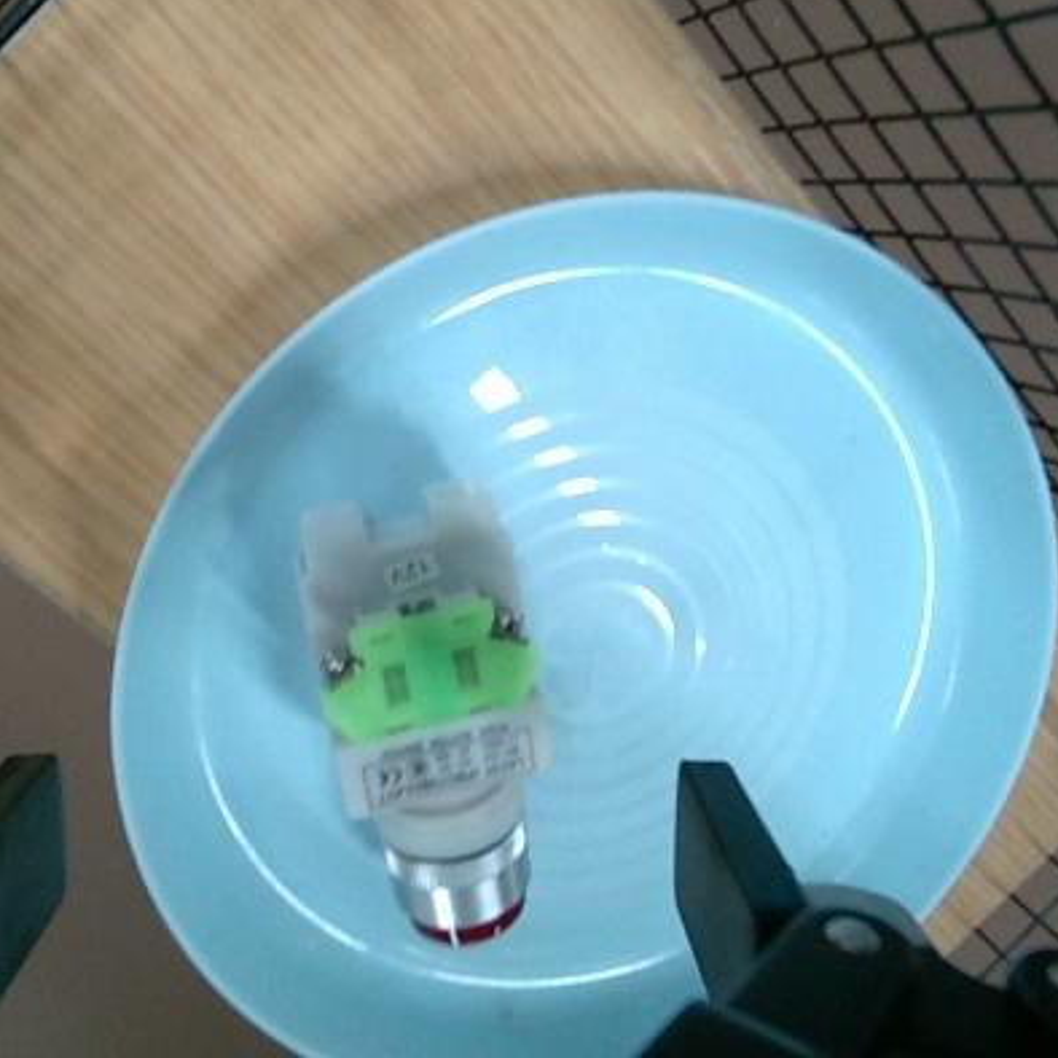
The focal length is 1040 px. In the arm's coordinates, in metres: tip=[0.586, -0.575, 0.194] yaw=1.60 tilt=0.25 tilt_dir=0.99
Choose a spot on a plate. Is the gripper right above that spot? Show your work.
Plate: at (777, 465)
Spot straight below the gripper: (359, 778)
Offset right in the picture ≈ 0.088 m
Offset up in the picture ≈ 0.041 m
Picture right, in the arm's axes = (cos(yaw), sin(yaw)) = (cos(1.60), sin(1.60)) = (-0.029, 1.000)
Picture up, in the arm's axes = (-sin(yaw), cos(yaw)) = (-1.000, -0.029)
Move = offset right × picture right + offset up × picture up = 0.088 × (-0.029, 1.000) + 0.041 × (-1.000, -0.029) = (-0.044, 0.087) m
Goal = tip + move = (0.586, -0.575) + (-0.044, 0.087) = (0.542, -0.488) m
Distance to move = √((-0.044)² + 0.087²) = 0.097 m
Lined up (within 0.02 m)? 0.097 ≥ 0.02, so no
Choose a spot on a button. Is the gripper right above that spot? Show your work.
Button: at (430, 696)
Spot straight below the gripper: (359, 778)
Offset right in the picture ≈ 0.012 m
Offset up in the picture ≈ 0.014 m
Picture right, in the arm's axes = (cos(yaw), sin(yaw)) = (cos(1.60), sin(1.60)) = (-0.029, 1.000)
Picture up, in the arm's axes = (-sin(yaw), cos(yaw)) = (-1.000, -0.029)
Move = offset right × picture right + offset up × picture up = 0.012 × (-0.029, 1.000) + 0.014 × (-1.000, -0.029) = (-0.014, 0.012) m
Goal = tip + move = (0.586, -0.575) + (-0.014, 0.012) = (0.572, -0.563) m
Distance to move = √((-0.014)² + 0.012²) = 0.018 m
Lined up (within 0.02 m)? 0.018 < 0.02, so yes
